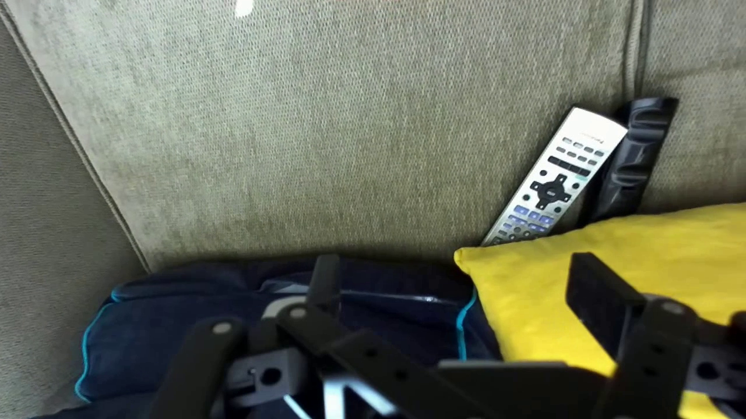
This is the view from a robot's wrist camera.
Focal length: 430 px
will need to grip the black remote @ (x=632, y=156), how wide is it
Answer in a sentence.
In reality, the black remote @ (x=632, y=156) is 3.4 centimeters wide.
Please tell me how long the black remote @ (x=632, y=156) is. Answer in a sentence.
In the real world, the longest dimension of the black remote @ (x=632, y=156) is about 10.6 centimeters.
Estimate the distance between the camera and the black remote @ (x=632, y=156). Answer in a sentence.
The distance between the lens and the black remote @ (x=632, y=156) is 35.8 centimeters.
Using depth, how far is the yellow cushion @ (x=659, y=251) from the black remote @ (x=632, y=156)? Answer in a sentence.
From the yellow cushion to the black remote @ (x=632, y=156) it is 8.0 centimeters.
